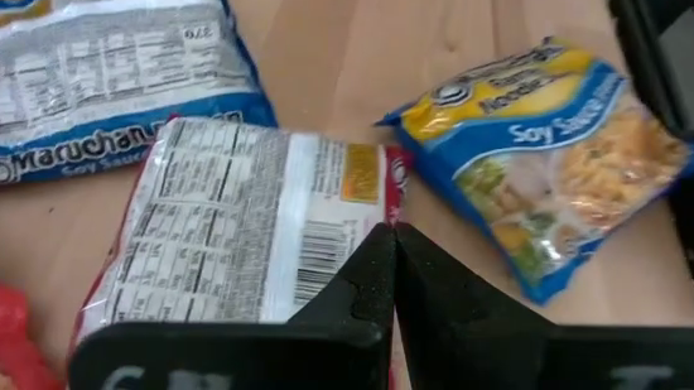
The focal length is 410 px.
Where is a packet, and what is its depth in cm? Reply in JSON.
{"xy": [548, 155], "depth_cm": 18.4}
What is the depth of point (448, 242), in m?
0.194
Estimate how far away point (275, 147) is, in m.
0.182
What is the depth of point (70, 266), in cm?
16.6
